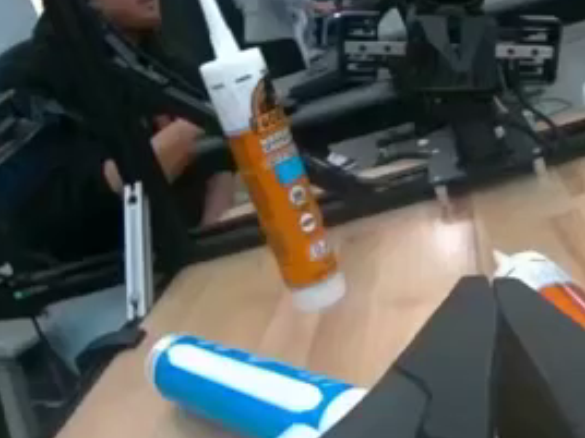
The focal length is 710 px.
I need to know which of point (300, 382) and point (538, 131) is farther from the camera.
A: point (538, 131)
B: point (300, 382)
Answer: A
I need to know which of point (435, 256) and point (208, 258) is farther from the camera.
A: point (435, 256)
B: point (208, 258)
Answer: B
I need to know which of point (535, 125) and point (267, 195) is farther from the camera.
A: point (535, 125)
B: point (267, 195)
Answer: A
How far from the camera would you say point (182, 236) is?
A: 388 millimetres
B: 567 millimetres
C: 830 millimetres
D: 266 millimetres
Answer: C
